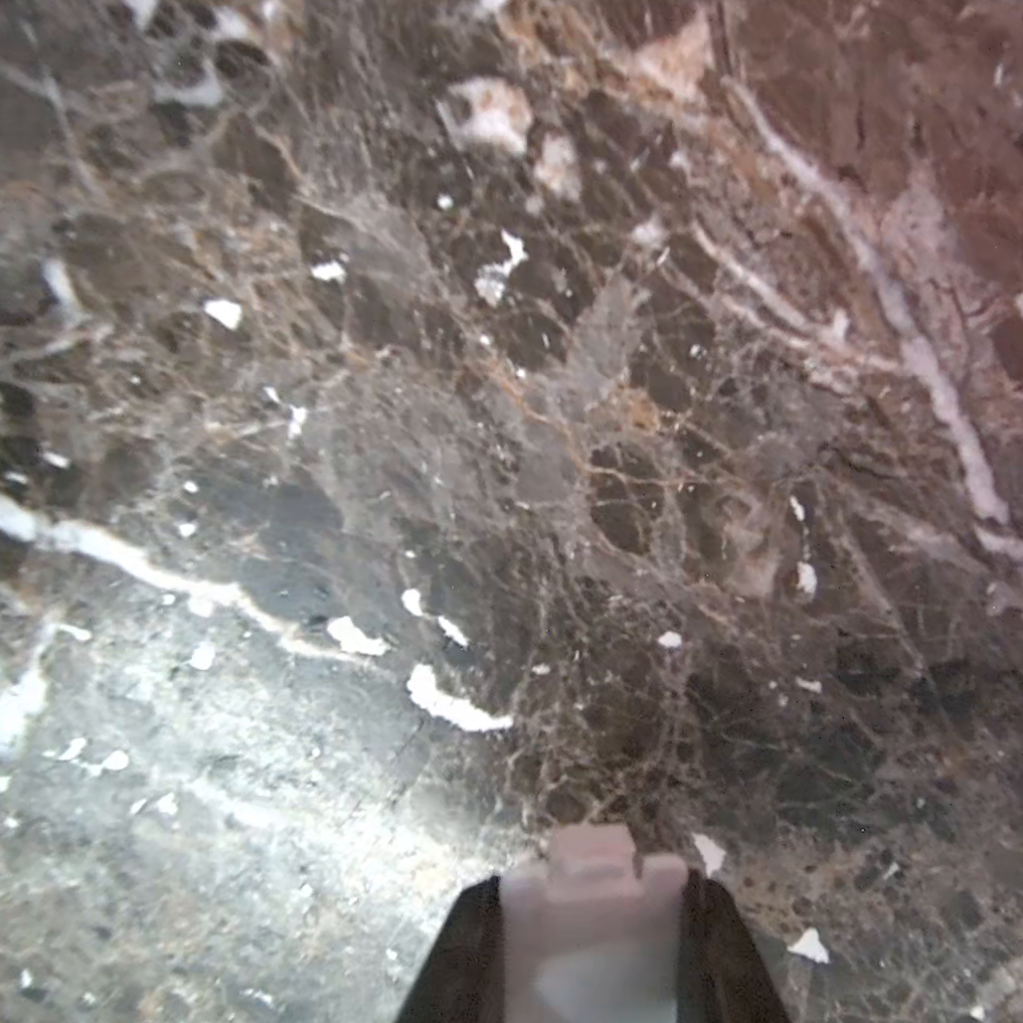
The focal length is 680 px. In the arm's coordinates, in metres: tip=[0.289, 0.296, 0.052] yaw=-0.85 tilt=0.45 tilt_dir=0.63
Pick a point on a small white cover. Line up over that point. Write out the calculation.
Small white cover: pixel (588, 954)
Spot straight below the gripper: (575, 921)
Error right in the picture ≈ 0.002 m
Error up in the picture ≈ -0.001 m
Picture right, in the arm's axes = (cos(yaw), sin(yaw)) = (cos(-0.85), sin(-0.85)) = (0.660, -0.751)
Picture up, in the arm's axes = (-sin(yaw), cos(yaw)) = (0.751, 0.660)
Move = error right × picture right + error up × picture up = 0.002 × (0.660, -0.751) + (-0.001) × (0.751, 0.660) = (0.001, -0.002) m
Goal = tip + move = (0.289, 0.296) + (0.001, -0.002) = (0.290, 0.294) m
Length of the move = √(0.001² + (-0.002)²) = 0.002 m
Lined up before moving (within 0.02 m)? 0.002 < 0.02, so yes
